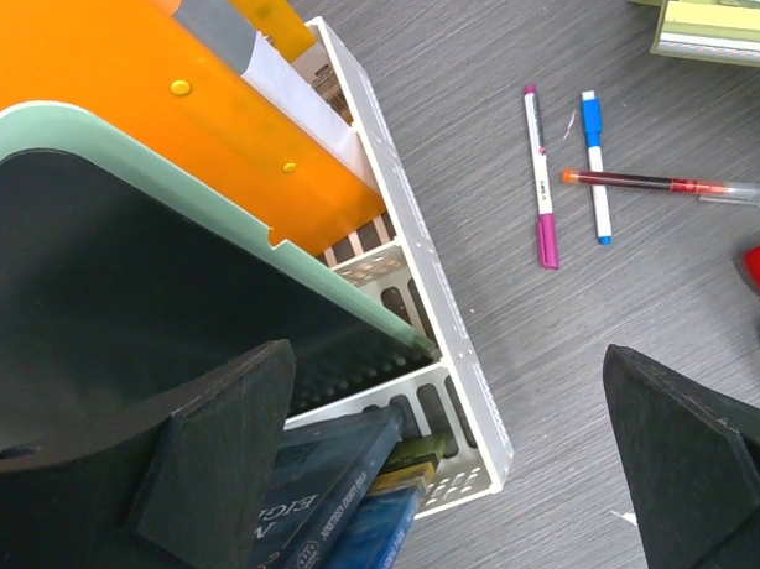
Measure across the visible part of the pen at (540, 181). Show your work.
Physical size ≈ 14.2 cm
Edge pixels: (532, 84), (549, 269)
Size in pixels = √((549 − 532)² + (269 − 84)²) = 186 px
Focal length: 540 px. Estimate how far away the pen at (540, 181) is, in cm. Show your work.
Distance = focal length × physical size ÷ size in pixels = 540 × 14.2 ÷ 186 = 41.2 cm
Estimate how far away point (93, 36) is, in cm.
19.6
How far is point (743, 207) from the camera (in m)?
0.38
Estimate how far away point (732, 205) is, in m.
0.38
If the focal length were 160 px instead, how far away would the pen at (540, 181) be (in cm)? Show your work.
Distance = focal length × physical size ÷ size in pixels = 160 × 14.2 ÷ 186 = 12.2 cm
